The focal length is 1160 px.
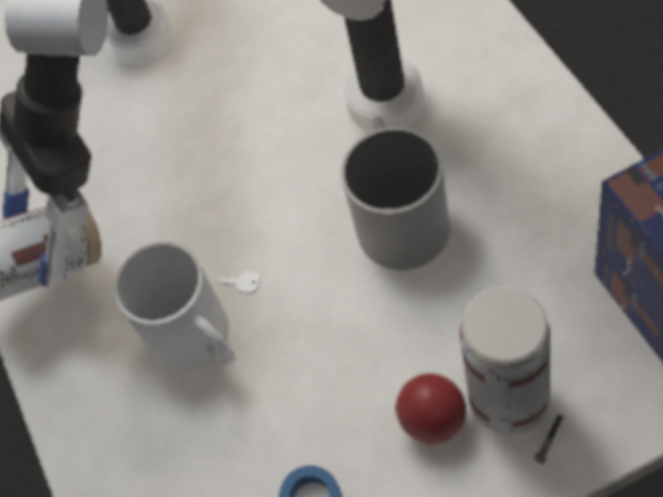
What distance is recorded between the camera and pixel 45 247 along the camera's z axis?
0.993 m

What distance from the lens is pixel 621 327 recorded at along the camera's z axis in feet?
3.267

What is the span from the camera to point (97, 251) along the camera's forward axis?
3.375 ft

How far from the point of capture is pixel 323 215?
108.8 cm

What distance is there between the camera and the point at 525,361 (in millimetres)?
843

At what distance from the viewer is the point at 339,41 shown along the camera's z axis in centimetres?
118.2

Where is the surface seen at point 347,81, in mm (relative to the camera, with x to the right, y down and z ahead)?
(15, -160, 1113)

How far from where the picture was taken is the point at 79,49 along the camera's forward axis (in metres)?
0.796

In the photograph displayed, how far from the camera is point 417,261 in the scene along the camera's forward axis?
1039mm

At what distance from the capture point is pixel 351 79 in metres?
1.114
